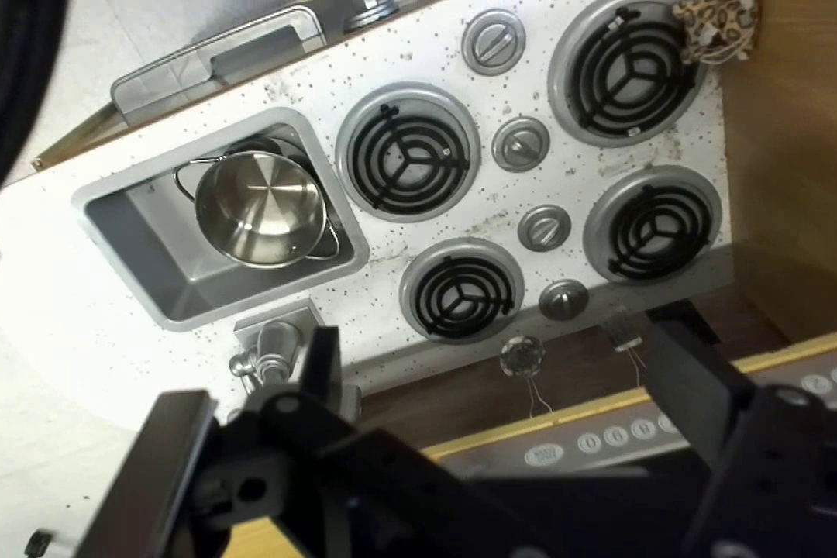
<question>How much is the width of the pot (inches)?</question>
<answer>5.0 inches.</answer>
